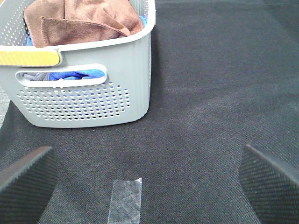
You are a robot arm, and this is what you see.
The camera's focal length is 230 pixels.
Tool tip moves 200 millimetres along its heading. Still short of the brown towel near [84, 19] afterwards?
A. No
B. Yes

B

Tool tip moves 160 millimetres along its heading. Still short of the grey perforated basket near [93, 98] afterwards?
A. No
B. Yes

B

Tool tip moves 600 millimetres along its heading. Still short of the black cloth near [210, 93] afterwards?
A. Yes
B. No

B

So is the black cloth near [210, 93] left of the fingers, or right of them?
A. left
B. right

B

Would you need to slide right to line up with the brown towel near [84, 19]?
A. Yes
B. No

B

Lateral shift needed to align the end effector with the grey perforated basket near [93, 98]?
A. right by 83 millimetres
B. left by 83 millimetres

B

